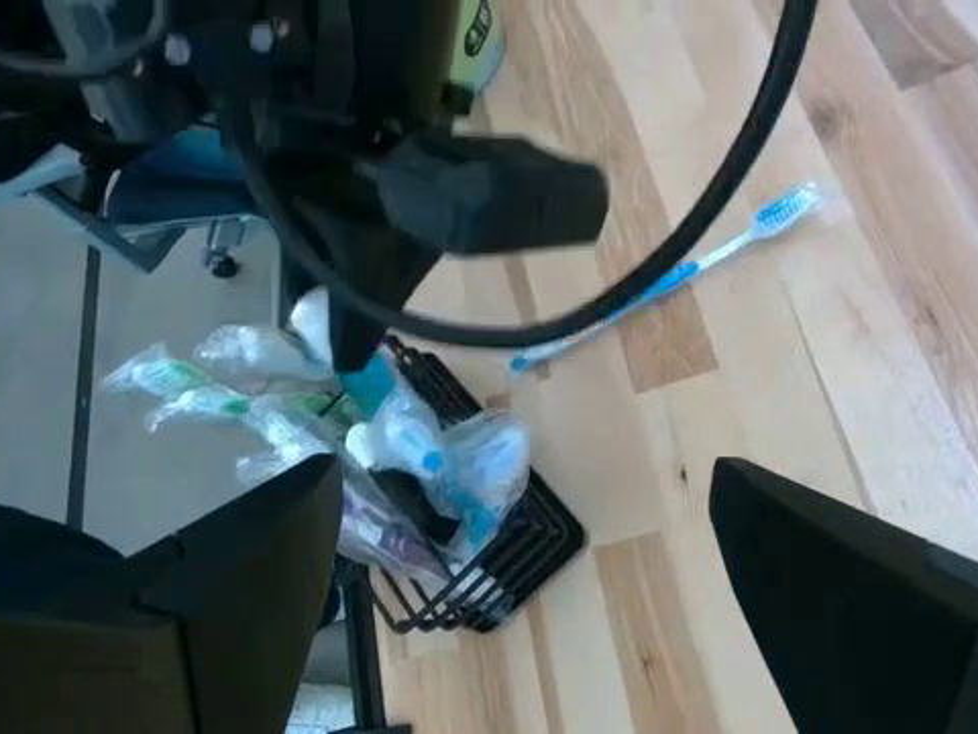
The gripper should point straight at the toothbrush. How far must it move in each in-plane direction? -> Right: 160 mm, up: 17 mm.
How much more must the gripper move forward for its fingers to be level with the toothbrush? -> 252 mm.
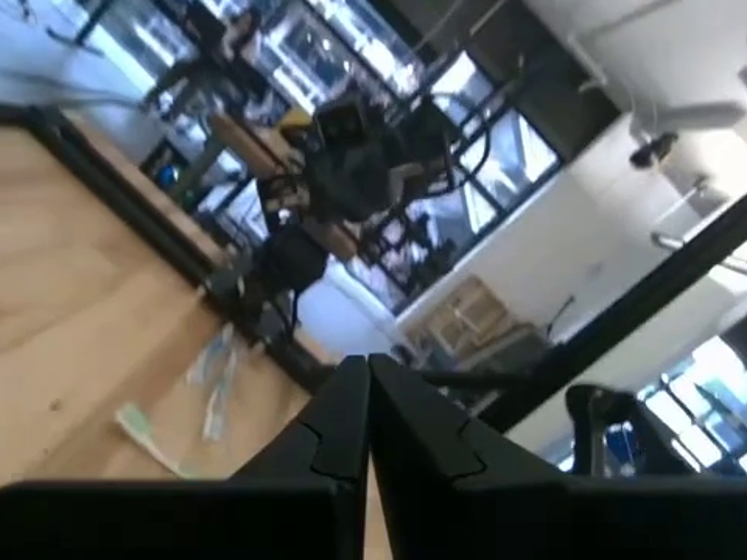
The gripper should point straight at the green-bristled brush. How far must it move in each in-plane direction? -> Left: 165 mm, down: 178 mm.
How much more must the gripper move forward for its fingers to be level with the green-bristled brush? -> 240 mm.
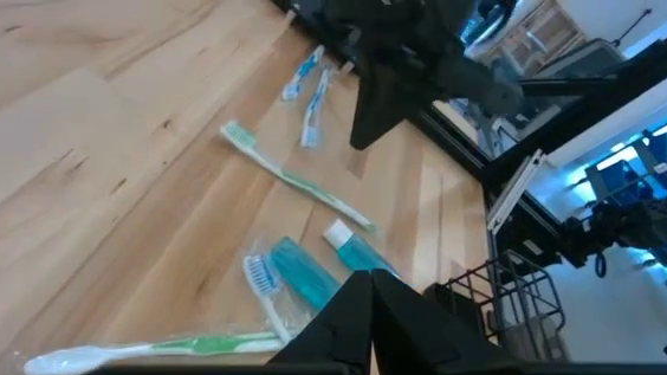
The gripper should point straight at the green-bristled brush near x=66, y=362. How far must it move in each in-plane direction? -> Left: 146 mm, down: 78 mm.
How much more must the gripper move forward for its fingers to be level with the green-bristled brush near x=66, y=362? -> 56 mm.
